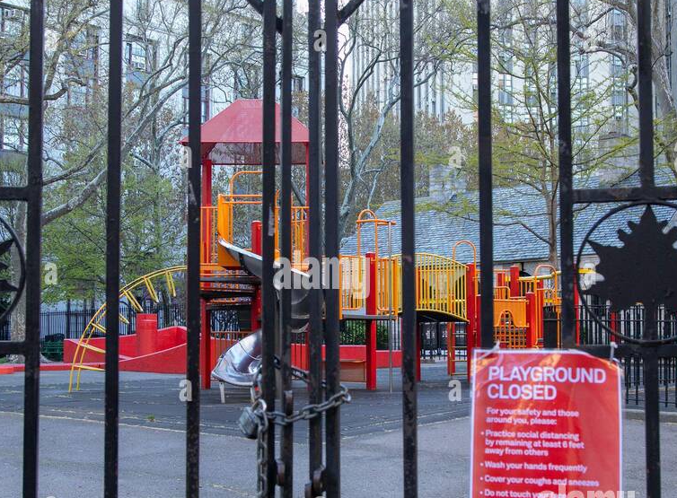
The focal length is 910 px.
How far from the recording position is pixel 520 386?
253 cm

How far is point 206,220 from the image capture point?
1852 centimetres

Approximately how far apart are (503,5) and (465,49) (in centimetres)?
228

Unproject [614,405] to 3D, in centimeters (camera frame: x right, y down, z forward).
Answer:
(75, 43, 246)

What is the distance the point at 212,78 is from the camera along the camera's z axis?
36.6m

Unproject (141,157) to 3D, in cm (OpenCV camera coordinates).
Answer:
(-823, -380, 3821)

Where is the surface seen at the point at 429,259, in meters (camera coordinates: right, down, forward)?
(2.42, 0.30, 24.36)

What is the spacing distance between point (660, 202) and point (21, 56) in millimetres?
19852

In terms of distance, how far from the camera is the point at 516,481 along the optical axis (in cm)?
251

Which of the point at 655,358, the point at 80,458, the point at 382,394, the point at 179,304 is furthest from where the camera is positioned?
the point at 179,304

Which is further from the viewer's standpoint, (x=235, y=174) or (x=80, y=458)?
(x=235, y=174)

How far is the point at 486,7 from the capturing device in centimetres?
268

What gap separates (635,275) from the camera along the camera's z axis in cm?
249

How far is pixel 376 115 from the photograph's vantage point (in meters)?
36.5

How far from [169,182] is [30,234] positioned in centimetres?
3556

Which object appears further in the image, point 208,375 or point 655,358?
point 208,375

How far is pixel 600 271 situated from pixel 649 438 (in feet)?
1.54

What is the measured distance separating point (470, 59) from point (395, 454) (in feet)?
41.0

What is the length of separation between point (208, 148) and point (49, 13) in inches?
314

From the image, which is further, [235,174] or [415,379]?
[235,174]

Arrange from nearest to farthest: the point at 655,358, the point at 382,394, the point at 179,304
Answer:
the point at 655,358
the point at 382,394
the point at 179,304

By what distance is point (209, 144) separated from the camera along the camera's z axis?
57.0ft

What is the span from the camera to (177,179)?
1551 inches
